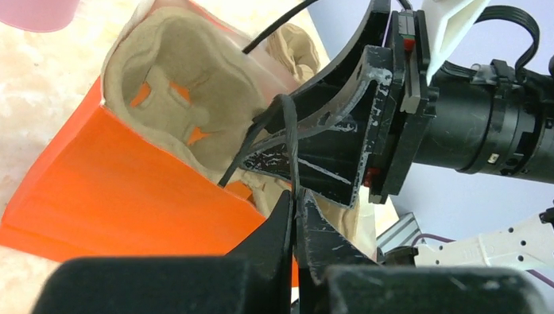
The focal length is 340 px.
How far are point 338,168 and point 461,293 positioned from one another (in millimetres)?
172

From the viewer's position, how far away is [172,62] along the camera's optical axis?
0.242 m

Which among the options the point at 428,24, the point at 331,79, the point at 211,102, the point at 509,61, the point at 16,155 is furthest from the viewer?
the point at 509,61

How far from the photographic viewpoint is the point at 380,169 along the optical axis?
191 millimetres

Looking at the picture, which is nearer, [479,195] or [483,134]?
[483,134]

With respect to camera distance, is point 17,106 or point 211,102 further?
point 17,106

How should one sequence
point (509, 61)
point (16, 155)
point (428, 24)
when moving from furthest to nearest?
point (509, 61)
point (16, 155)
point (428, 24)

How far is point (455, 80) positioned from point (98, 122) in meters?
0.186

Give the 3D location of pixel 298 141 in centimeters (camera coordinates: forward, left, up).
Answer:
(19.7, -1.3, 0.9)

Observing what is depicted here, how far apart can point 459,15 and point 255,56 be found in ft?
0.502

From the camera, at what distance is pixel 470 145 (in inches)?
6.67

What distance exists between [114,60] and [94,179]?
75 millimetres

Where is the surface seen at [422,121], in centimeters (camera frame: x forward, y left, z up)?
(15.2, -6.6, 1.6)

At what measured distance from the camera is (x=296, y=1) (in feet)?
2.866

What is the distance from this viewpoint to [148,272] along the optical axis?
0.033 m

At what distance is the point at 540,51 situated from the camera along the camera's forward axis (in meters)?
0.629

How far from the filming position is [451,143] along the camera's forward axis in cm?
17.0

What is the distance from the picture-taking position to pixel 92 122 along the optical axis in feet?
0.604

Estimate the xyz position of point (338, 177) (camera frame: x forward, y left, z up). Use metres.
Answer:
(0.203, -0.037, -0.012)

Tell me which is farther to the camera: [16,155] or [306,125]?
[16,155]

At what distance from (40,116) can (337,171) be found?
35.6cm

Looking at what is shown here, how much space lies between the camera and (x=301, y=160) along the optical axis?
0.205m

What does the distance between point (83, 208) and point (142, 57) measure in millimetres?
112
